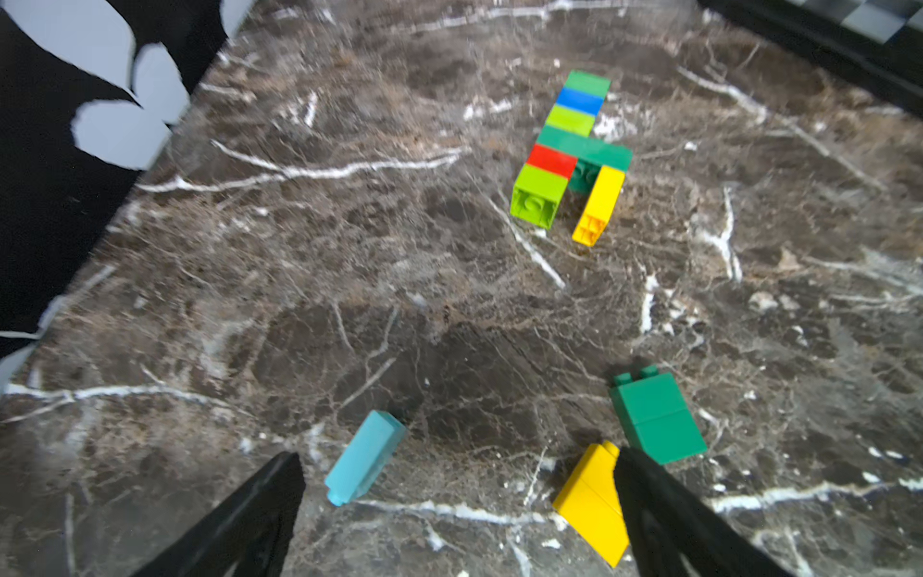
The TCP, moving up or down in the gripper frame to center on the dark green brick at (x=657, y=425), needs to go 53 millimeters down.
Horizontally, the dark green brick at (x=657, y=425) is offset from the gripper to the right.
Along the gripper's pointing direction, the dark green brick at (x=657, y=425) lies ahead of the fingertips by 57 millimeters.
